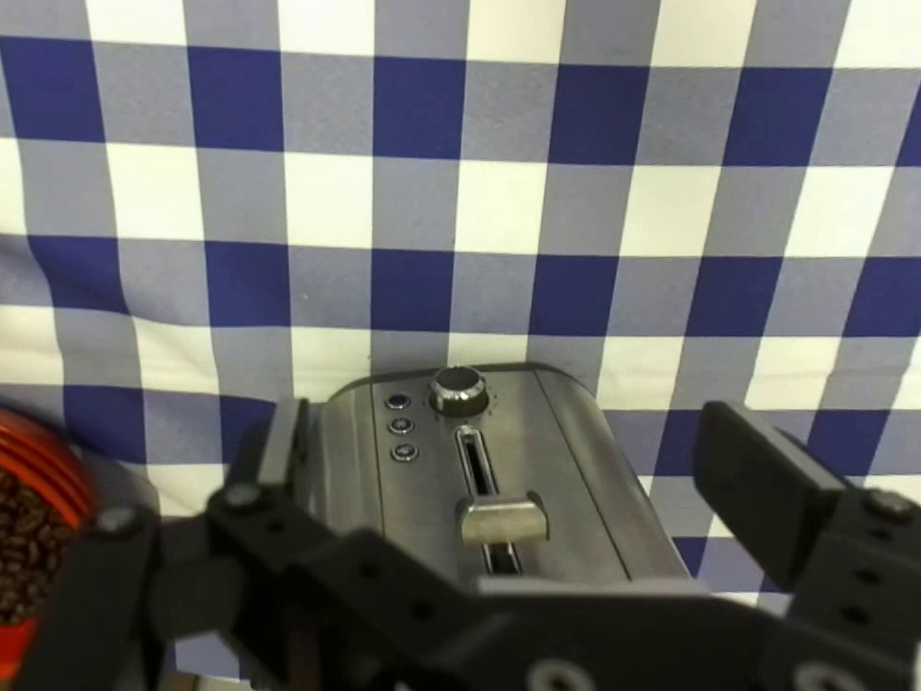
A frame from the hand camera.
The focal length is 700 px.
What is the real-world size of the silver lever at its longest? Tell me briefly. 3.0 centimeters, roughly.
Estimate the camera's range to the silver lever. Tell me briefly. About 24.7 centimeters.
What's the minimum gripper opening that fits around the silver lever? Tell me briefly. 1.6 centimeters or so.
